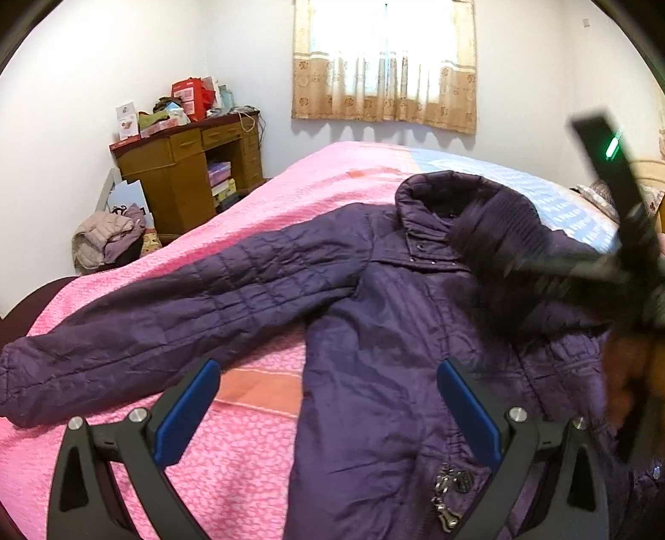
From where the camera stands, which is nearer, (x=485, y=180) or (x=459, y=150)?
(x=485, y=180)

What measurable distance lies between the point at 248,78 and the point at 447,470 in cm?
243.2

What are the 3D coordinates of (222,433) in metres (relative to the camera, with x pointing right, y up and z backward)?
(-0.073, -0.107, -0.134)

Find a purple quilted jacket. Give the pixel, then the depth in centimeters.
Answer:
[376, 335], 18.3 centimeters

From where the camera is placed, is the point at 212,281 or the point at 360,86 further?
the point at 360,86

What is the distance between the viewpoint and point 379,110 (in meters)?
1.594

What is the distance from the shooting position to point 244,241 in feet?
0.756

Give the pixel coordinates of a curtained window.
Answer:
[385,59]

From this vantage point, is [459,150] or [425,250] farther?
[459,150]

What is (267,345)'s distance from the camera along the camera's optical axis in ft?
0.647

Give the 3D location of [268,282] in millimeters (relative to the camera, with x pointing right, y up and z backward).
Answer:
(-55, -10, -216)

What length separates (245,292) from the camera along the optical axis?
202mm

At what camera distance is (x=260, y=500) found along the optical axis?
100 mm

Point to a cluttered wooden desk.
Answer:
[185,165]

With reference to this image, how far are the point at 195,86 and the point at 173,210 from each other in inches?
39.64

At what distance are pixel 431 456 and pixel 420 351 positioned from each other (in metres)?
0.077

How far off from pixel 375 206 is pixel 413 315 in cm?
20.4

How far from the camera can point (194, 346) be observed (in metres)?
0.162

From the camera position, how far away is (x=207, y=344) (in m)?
0.167

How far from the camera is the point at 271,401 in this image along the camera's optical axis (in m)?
0.158

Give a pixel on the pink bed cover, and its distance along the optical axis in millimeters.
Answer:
[249, 442], 132 millimeters
